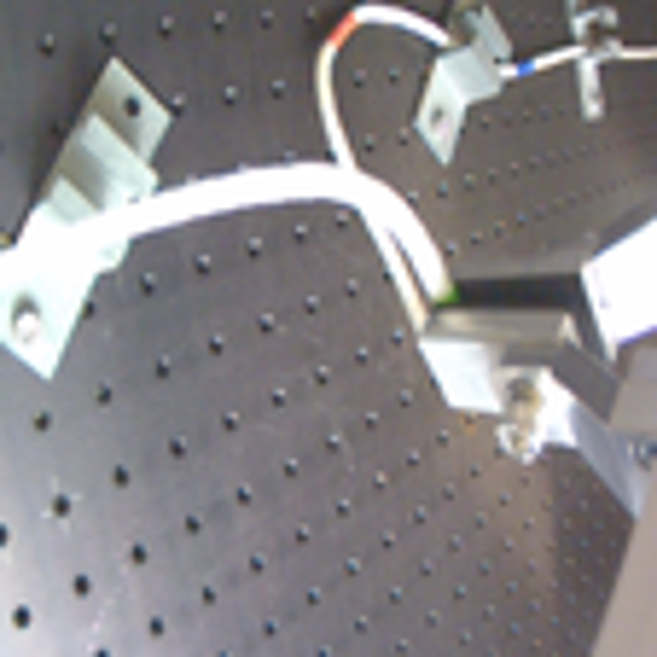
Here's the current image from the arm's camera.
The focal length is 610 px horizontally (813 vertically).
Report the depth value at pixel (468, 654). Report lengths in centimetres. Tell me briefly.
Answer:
The camera is 34.1 cm from pixel (468, 654).
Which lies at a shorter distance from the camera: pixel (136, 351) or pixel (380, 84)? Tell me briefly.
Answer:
Pixel (136, 351), it seems.
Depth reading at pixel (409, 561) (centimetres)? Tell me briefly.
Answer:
30.9 cm.
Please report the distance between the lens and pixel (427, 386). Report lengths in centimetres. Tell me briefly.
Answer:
That's 31.6 cm.
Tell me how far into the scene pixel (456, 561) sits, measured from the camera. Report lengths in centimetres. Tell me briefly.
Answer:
It's 33.2 cm away.
